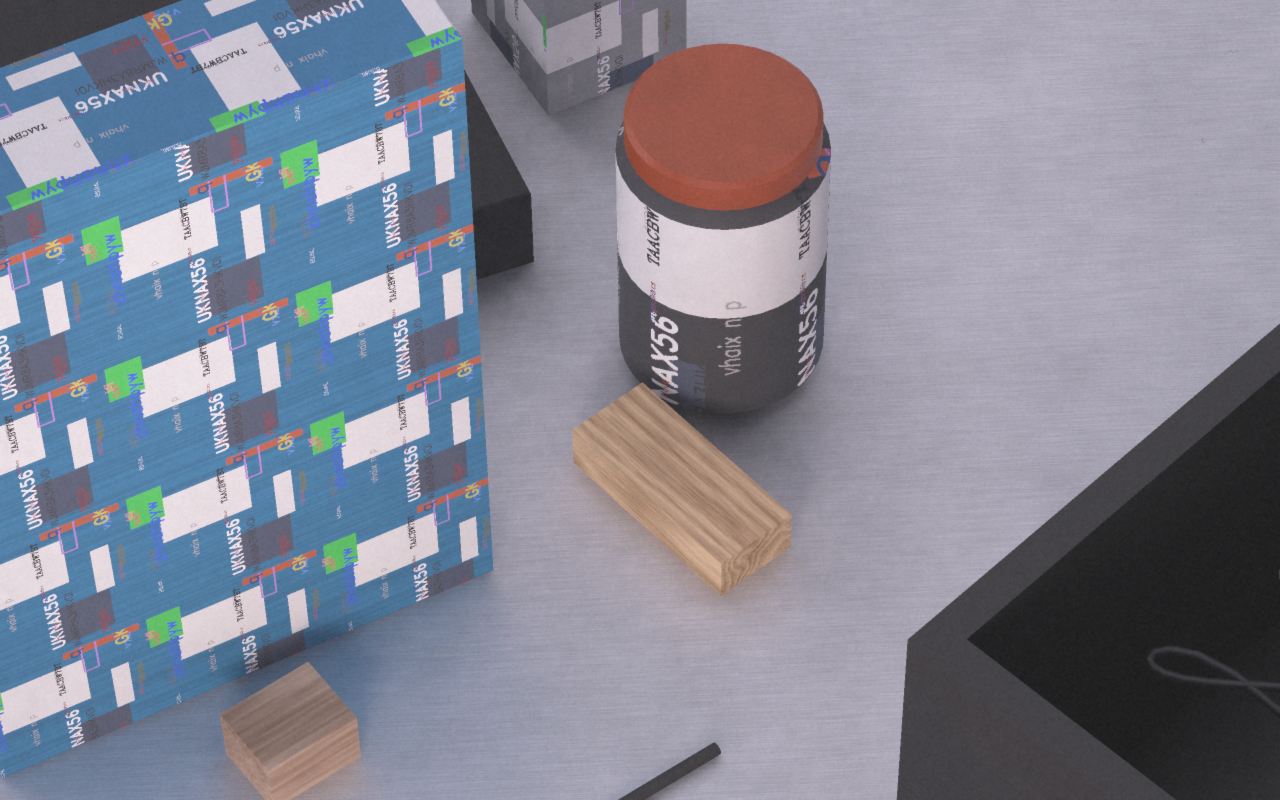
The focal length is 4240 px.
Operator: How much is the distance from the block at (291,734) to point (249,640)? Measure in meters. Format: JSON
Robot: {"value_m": 0.05}
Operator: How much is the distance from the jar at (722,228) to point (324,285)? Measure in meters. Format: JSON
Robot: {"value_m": 0.18}
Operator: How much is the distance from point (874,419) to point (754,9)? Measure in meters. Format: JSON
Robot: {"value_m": 0.22}
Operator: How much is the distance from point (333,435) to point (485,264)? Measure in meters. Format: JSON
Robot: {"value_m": 0.21}
